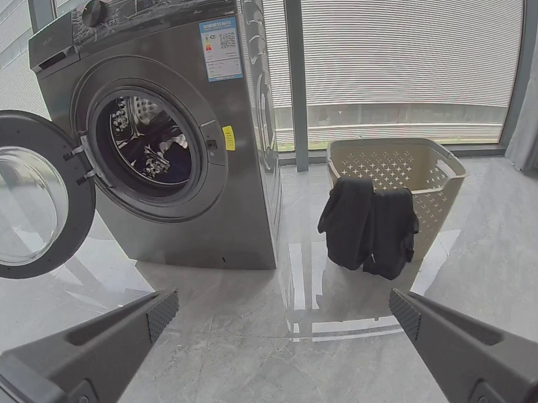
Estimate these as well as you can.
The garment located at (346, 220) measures 13 cm across.
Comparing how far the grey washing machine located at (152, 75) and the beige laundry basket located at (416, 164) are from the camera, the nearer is the grey washing machine.
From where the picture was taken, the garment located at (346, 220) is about 51 cm away.
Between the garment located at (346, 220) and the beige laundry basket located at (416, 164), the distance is 41 cm.
